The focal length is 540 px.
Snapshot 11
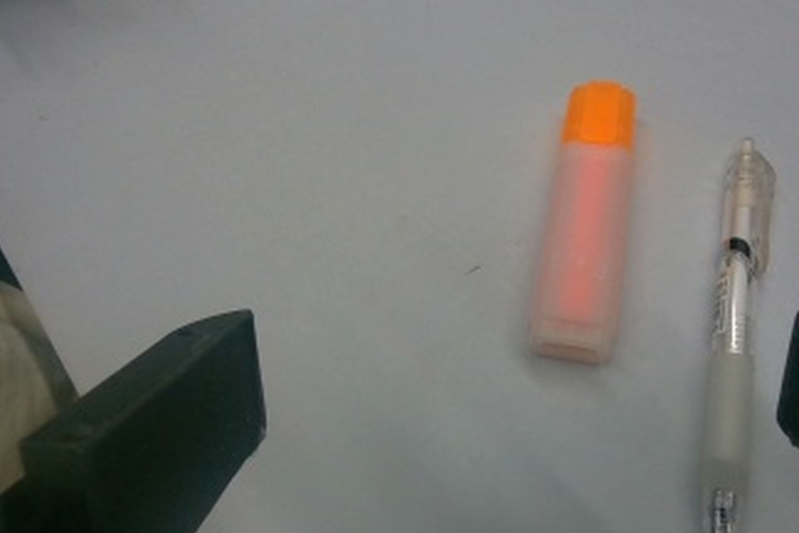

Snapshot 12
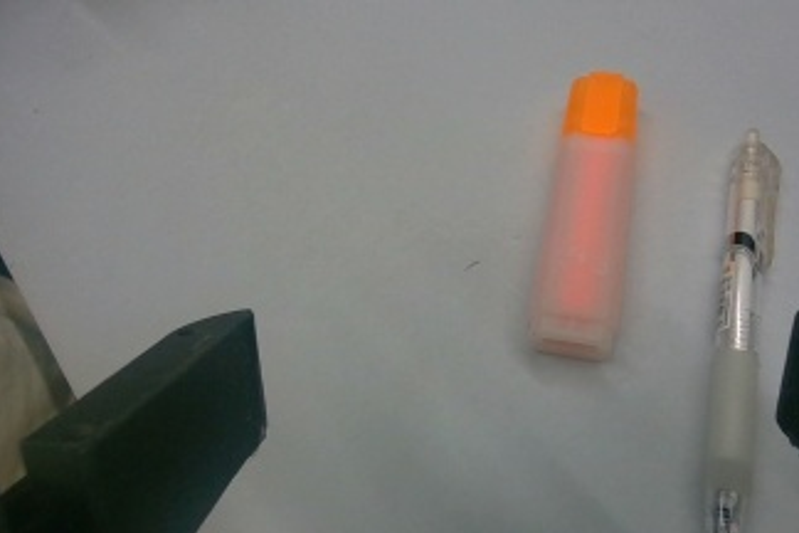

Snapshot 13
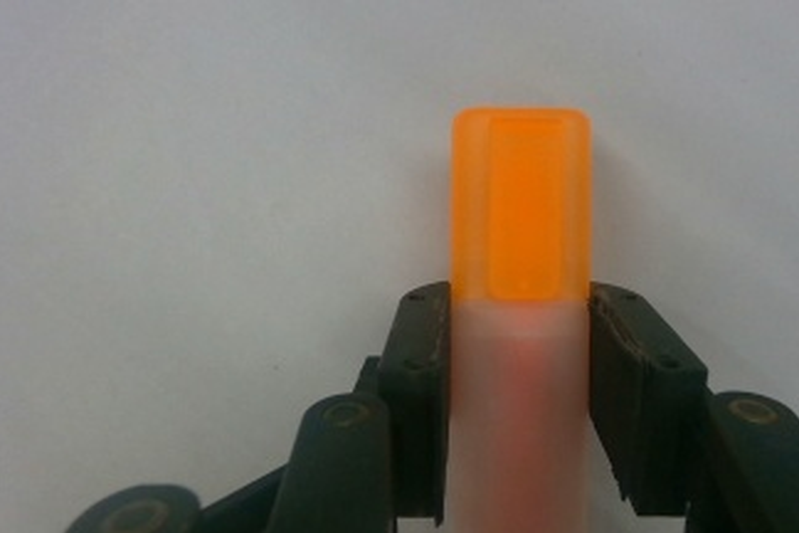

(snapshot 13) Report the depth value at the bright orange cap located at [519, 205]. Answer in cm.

8.5

